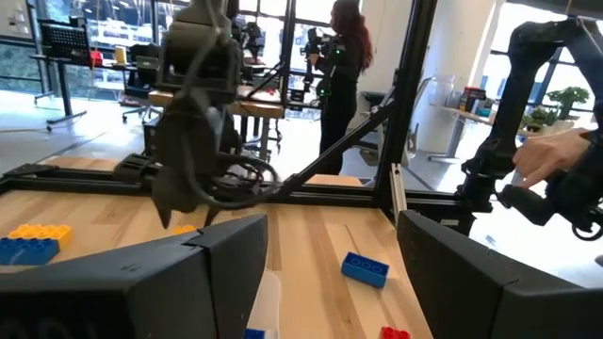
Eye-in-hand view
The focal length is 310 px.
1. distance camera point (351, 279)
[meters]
around 0.454 m
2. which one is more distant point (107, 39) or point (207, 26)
point (107, 39)
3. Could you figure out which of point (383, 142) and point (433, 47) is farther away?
point (433, 47)
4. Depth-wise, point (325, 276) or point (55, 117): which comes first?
point (325, 276)
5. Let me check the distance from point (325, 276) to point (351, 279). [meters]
around 0.040 m
